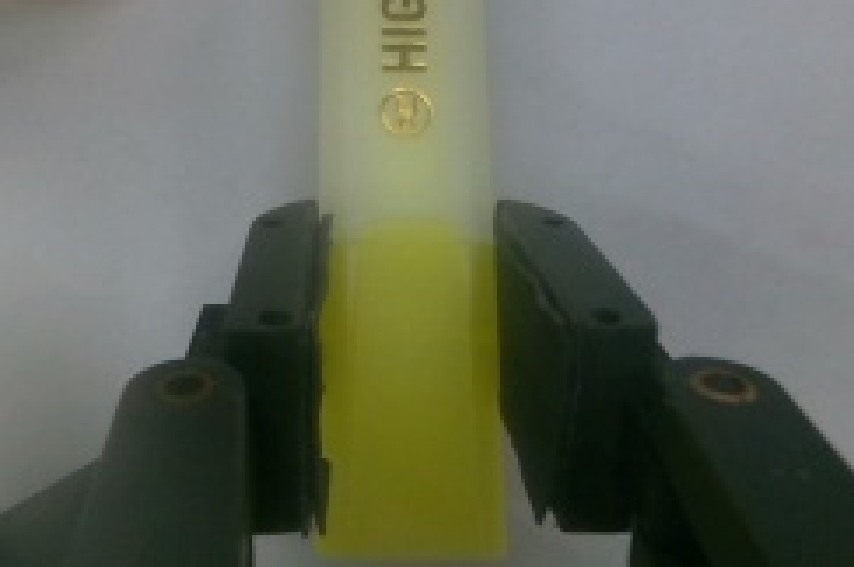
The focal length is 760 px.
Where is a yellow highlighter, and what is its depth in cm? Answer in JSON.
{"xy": [407, 418], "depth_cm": 7.8}
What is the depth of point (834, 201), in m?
0.128
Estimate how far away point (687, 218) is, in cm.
12.8
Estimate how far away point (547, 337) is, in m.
0.072
